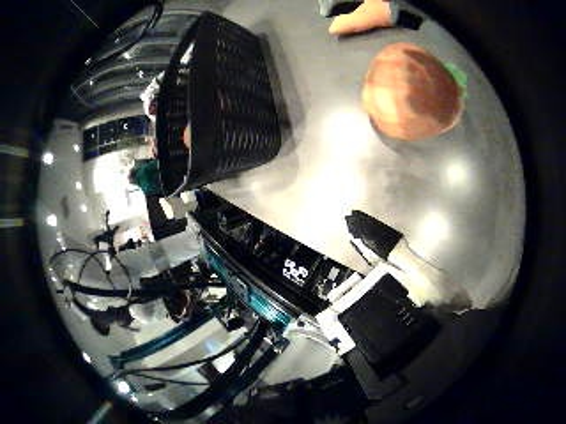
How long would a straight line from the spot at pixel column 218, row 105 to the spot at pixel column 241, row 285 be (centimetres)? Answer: 34.5 centimetres
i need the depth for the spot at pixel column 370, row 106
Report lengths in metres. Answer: 0.077 metres
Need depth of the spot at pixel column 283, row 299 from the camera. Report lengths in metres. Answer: 0.211 metres
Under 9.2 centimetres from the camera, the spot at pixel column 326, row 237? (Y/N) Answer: N
